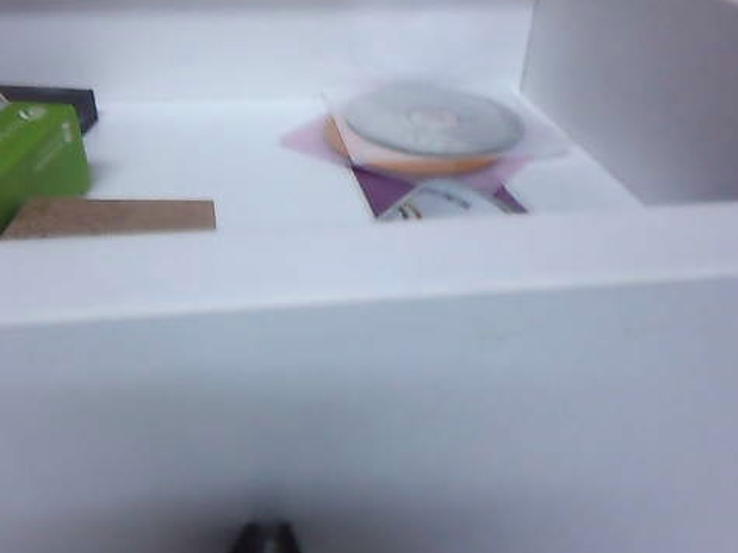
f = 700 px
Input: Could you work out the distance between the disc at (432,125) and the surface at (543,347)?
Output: Around 40.5 cm, point to point.
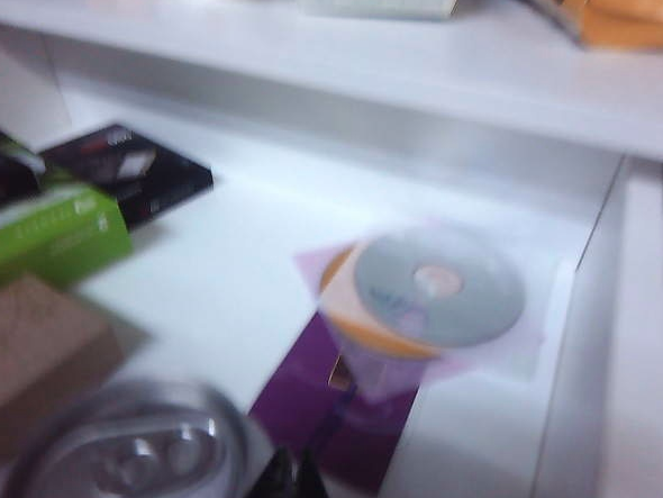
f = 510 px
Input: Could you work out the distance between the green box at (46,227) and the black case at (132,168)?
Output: Around 12.2 cm, point to point.
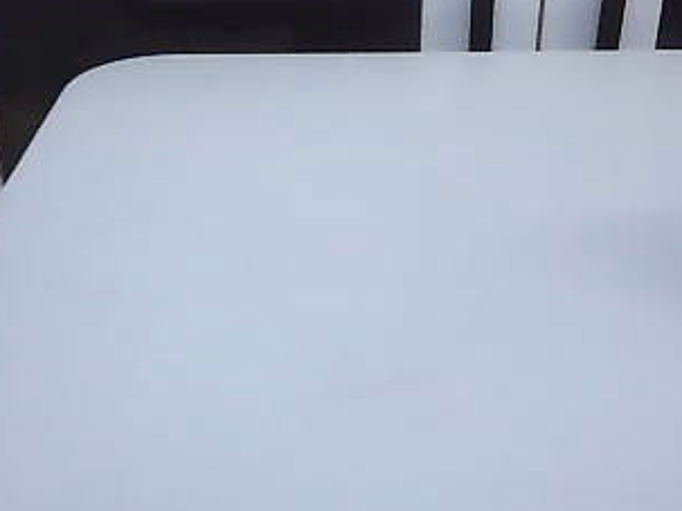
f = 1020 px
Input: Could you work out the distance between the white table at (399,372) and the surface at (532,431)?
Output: Around 4.6 cm, point to point.
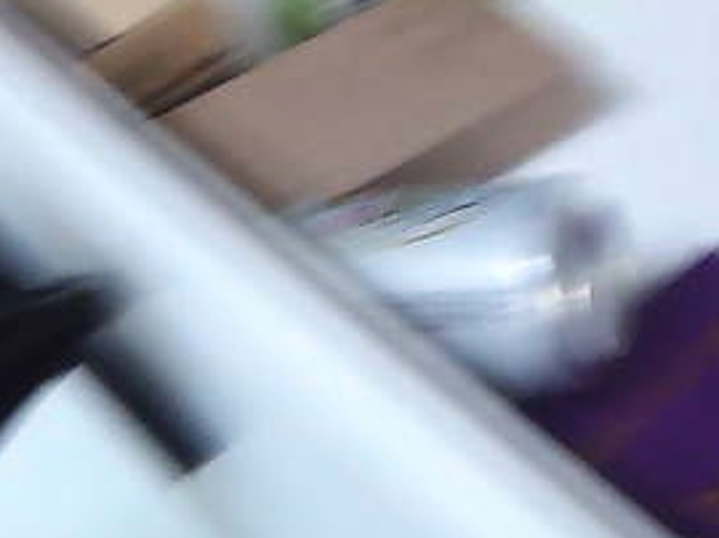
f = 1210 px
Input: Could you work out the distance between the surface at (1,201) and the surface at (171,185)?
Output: Around 10.1 cm, point to point.
